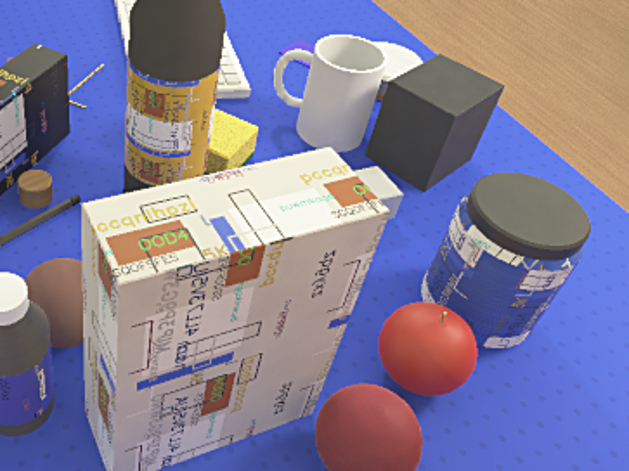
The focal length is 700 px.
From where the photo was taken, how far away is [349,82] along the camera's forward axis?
693 mm

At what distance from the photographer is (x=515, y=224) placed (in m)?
0.539

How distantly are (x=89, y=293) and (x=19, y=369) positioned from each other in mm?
80

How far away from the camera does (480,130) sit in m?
0.752

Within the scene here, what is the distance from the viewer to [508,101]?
227.7cm

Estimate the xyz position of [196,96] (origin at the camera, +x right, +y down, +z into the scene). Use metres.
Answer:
(-0.092, -0.110, 0.545)

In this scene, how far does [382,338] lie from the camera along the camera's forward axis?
21.41 inches

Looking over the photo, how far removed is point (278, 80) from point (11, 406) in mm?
448

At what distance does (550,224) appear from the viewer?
54.7 centimetres

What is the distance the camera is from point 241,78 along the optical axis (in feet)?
2.608

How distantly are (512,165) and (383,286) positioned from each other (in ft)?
0.814

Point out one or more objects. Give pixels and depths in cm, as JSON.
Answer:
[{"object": "mug", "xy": [335, 90], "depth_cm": 70.2}, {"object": "bottle", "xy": [175, 42], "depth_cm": 50.3}, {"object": "pencil", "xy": [35, 222], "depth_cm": 58.3}]

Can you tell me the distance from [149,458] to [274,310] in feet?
0.457

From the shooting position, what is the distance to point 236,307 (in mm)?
376

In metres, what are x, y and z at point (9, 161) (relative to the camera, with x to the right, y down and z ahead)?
(-0.276, -0.066, 0.596)
